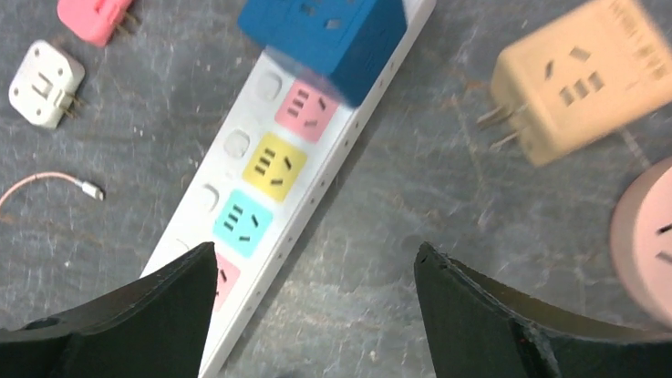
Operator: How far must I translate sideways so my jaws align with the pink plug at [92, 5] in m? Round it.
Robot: left 0.19 meters
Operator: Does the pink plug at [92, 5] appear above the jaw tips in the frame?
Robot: yes
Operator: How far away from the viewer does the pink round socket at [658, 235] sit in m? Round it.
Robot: approximately 0.18 meters
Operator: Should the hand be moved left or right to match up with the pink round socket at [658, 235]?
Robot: right
